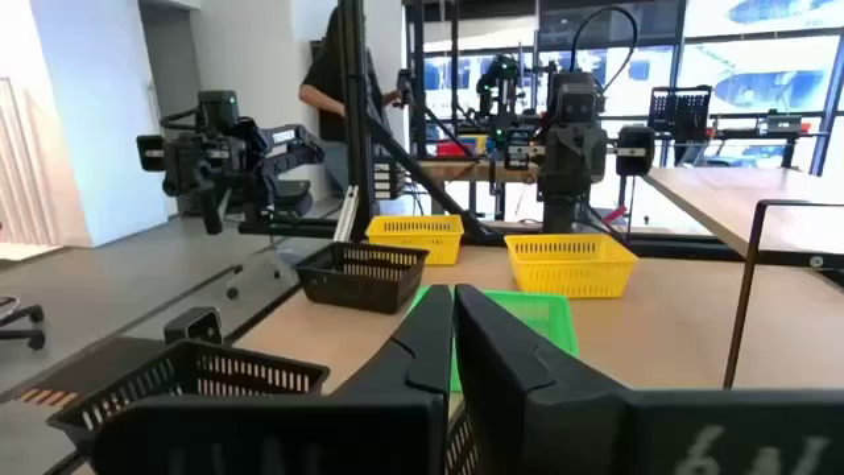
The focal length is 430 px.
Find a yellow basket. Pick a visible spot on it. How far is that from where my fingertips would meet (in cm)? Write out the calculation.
Where the fingertips would meet: pixel (462, 310), depth ~ 10.9 cm
Yellow basket: pixel (575, 265), depth ~ 56.0 cm
Forward = object depth - fingertip depth = 56.0 - 10.9 = 45.1 cm
Right of the fingertips ~ 19.2 cm
Down from the fingertips ~ 1.9 cm
Straight-line distance = sqrt(forward**2 + right**2 + down**2) = sqrt(45.1**2 + 19.2**2 + 1.9**2) = 49.1 cm
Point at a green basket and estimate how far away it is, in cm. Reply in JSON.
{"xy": [541, 309], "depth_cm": 44.5}
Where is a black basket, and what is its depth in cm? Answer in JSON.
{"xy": [198, 368], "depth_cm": 38.5}
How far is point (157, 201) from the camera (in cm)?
350.3
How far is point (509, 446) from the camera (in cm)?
6.7
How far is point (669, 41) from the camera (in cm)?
361.7
